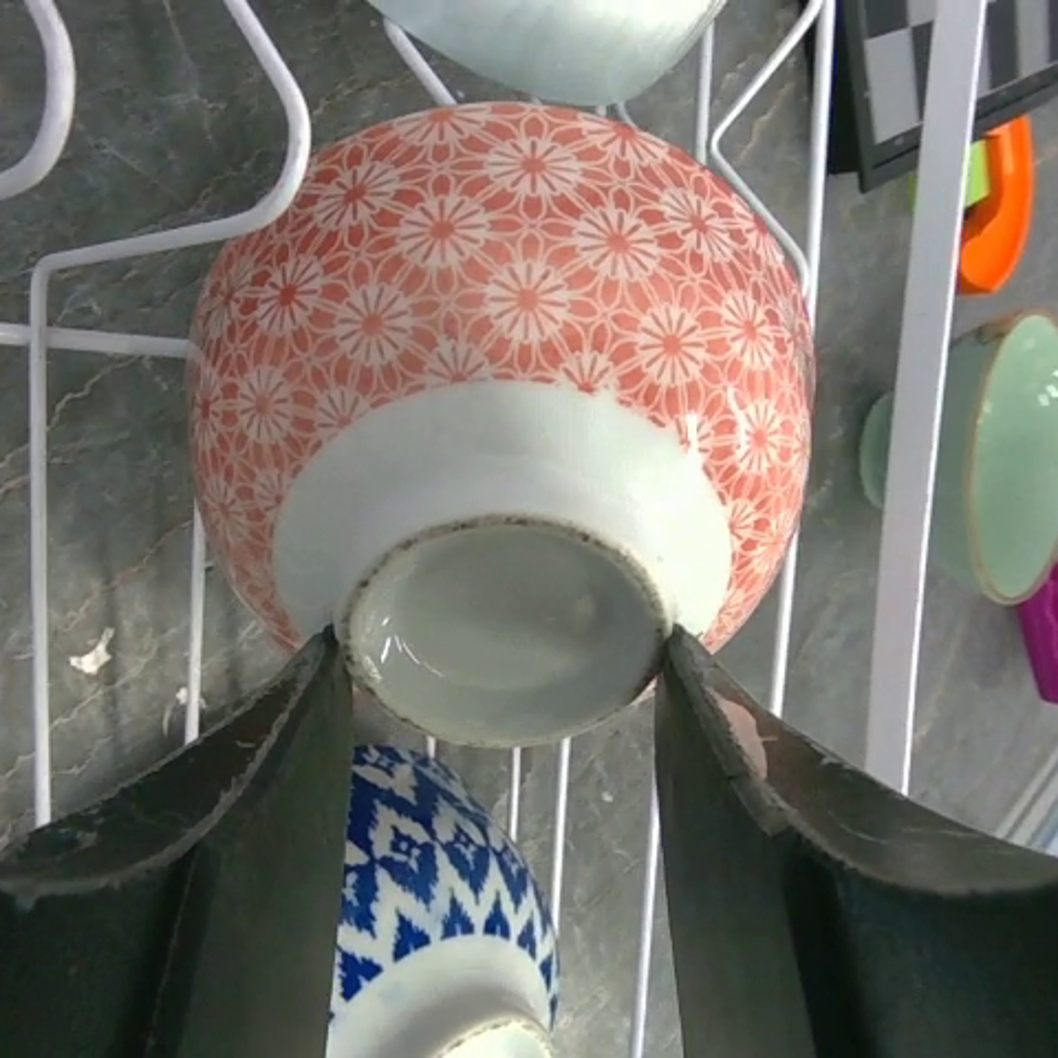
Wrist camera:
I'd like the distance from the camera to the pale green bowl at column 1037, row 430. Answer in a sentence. The range from the camera to the pale green bowl at column 1037, row 430 is 42.0 centimetres.
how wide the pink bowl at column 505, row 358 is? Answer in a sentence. The width of the pink bowl at column 505, row 358 is 9.4 centimetres.
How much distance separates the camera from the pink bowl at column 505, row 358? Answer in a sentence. From where the picture was taken, the pink bowl at column 505, row 358 is about 12.7 centimetres away.
